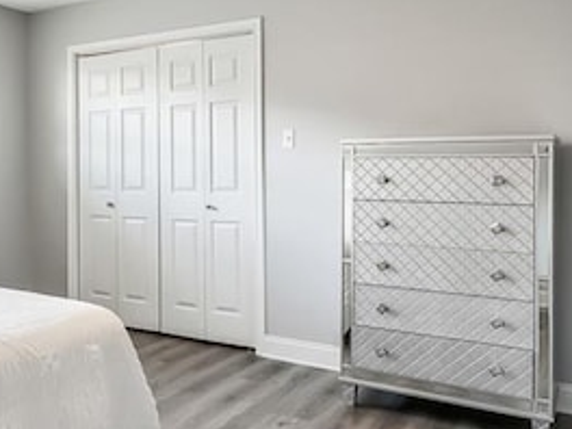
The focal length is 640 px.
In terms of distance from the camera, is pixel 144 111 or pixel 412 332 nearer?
pixel 412 332

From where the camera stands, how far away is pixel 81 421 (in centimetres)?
218

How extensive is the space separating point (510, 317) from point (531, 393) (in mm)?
324

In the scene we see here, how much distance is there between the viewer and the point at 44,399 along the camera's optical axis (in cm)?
204

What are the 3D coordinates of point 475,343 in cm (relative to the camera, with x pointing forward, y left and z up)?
(317, -83, -57)

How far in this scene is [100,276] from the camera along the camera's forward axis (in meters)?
4.84

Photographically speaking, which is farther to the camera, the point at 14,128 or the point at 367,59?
the point at 14,128

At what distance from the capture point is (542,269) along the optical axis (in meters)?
3.03

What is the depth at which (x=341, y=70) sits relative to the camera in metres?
3.87

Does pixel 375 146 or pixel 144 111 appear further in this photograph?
pixel 144 111

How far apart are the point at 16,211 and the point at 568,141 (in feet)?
12.5

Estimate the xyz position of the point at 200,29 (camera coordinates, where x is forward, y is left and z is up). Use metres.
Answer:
(4.21, 0.58, 1.25)

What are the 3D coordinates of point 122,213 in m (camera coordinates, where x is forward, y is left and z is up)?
(4.71, 1.24, 0.01)

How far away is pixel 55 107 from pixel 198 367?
234 cm

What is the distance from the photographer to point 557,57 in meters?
3.40

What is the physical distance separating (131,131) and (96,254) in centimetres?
101

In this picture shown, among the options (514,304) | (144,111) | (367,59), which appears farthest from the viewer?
(144,111)

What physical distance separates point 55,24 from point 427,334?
3.53 m

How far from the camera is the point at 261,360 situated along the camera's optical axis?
413 centimetres

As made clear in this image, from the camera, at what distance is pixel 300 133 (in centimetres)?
400

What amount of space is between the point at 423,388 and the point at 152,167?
2338 mm

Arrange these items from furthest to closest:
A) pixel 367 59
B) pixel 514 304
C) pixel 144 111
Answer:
pixel 144 111 → pixel 367 59 → pixel 514 304

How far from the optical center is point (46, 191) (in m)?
4.91
